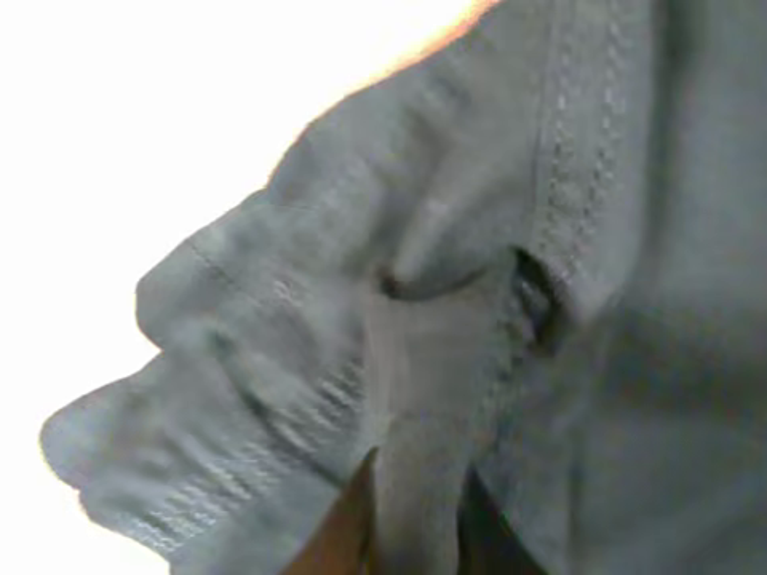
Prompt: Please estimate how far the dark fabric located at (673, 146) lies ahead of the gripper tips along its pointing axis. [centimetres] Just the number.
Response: 7.0

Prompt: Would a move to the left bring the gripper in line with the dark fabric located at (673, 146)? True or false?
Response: False

